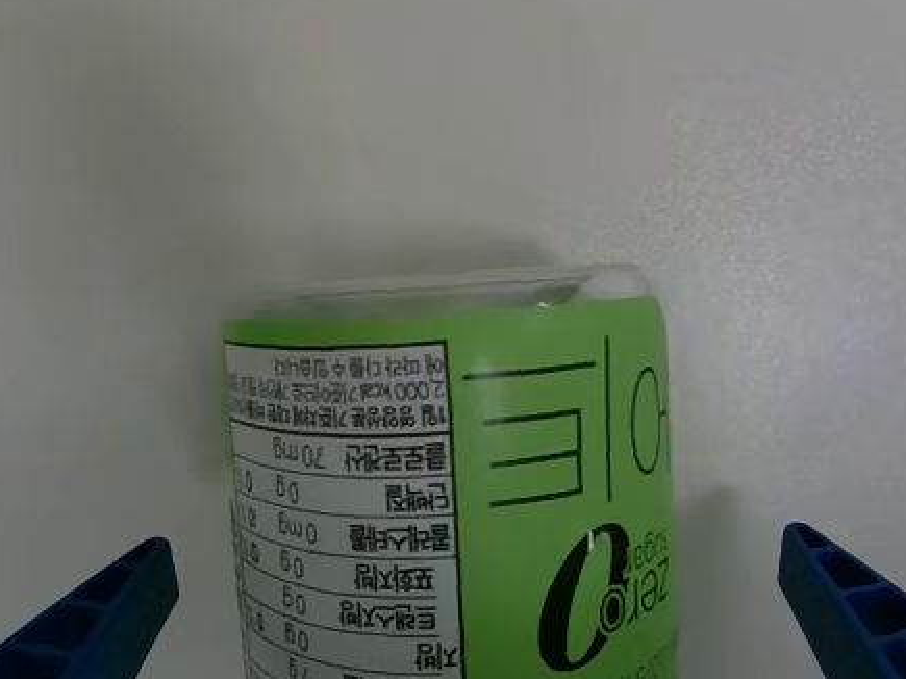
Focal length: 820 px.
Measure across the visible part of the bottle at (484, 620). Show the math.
True span: about 5.9 cm
Edges: (240, 631), (677, 613)
Apparent span = sqrt((677 - 240)^2 + (631 - 613)^2) = 437 px
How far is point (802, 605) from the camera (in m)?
0.13
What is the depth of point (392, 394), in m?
0.09
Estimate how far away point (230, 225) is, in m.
0.15
